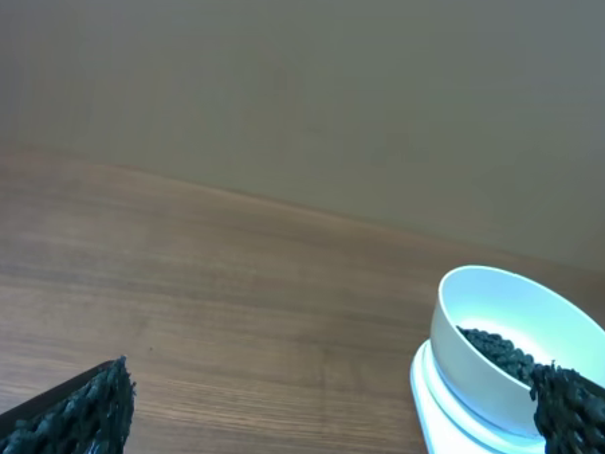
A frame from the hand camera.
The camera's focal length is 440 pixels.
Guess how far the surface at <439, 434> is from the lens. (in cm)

about 32.8 centimetres

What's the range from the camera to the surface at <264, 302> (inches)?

about 17.8 inches

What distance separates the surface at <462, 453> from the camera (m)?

about 0.317 metres

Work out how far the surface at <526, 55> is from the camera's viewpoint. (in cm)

about 54.7 centimetres

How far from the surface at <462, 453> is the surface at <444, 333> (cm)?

about 9.0 centimetres

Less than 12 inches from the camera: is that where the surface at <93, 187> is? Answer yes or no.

no

